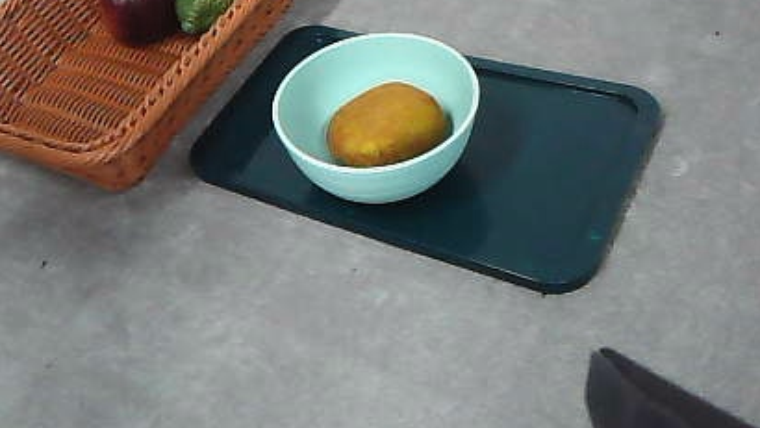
### If the gripper pushed the yellowish fruit sideways away from itself, which way would the yellowish fruit slide, right or left, from the camera's view?
right

### If the dark tray located at [562, 180] were pushed a little toward the right edge of the frame, would it get farther from the centre?
yes

